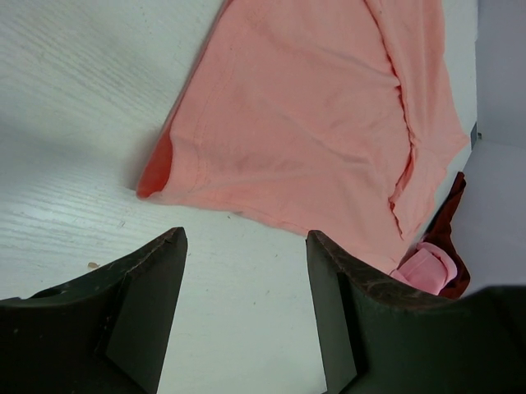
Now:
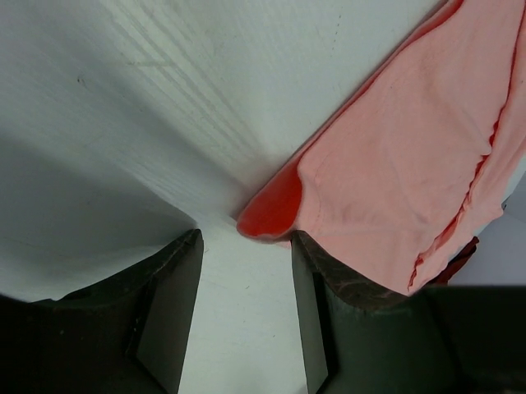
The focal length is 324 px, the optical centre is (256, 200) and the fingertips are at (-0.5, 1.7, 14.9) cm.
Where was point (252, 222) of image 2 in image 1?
[147, 187]
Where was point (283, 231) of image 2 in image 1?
[165, 186]
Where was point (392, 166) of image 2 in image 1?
[283, 115]
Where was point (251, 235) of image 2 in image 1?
[145, 197]
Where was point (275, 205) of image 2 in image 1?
[163, 168]
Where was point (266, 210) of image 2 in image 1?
[158, 175]
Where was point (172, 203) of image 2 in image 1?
[66, 186]
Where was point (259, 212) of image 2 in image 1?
[152, 178]
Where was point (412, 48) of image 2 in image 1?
[229, 13]
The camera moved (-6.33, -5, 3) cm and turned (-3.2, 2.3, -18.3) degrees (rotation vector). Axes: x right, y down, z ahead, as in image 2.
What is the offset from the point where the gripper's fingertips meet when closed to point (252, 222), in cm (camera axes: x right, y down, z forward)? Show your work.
Same point in image 1: (147, 187)
Lens distortion: small
With the camera's turn undone = (147, 187) rotated by (3.2, -2.3, 18.3) degrees = (144, 132)
Shift in x = 144 - 252 = -108 px
Pixels from centre = 144 - 256 = -112 px
Depth = (focal length × move right - pixels from centre × move ahead) / shift = (324 × (-6.33) - (-112) × 3) / (-108) = (-2050.92 - (-336)) / (-108) = -1714.92 / (-108) = 15.9 cm
Right of the camera = (x - centre x) × depth / focal length = (252 - 256) × 15.9 / 324 = -0.2 cm
Down from the camera = (y - centre y) × depth / focal length = (222 - 200) × 15.9 / 324 = 1.1 cm
From the fingertips = (right, down, depth) - fingertips = (-0.2, 1.1, 15.9) - (-0.5, 1.7, 14.9) = (0.3, -0.6, 1.0) cm
Between the fingers? maybe
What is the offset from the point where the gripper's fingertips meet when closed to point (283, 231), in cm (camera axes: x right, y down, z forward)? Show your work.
Same point in image 1: (165, 186)
Lens distortion: small
With the camera's turn undone = (165, 186) rotated by (3.2, -2.3, 18.3) degrees = (162, 137)
Shift in x = 162 - 283 = -121 px
Pixels from centre = 162 - 256 = -94 px
Depth = (focal length × move right - pixels from centre × move ahead) / shift = (324 × (-6.33) - (-94) × 3) / (-121) = (-2050.92 - (-282)) / (-121) = -1768.92 / (-121) = 14.6 cm
Right of the camera = (x - centre x) × depth / focal length = (283 - 256) × 14.6 / 324 = 1.2 cm
Down from the camera = (y - centre y) × depth / focal length = (231 - 200) × 14.6 / 324 = 1.4 cm
From the fingertips = (right, down, depth) - fingertips = (1.2, 1.4, 14.6) - (-0.5, 1.7, 14.9) = (1.7, -0.3, -0.3) cm
Between the fingers? yes
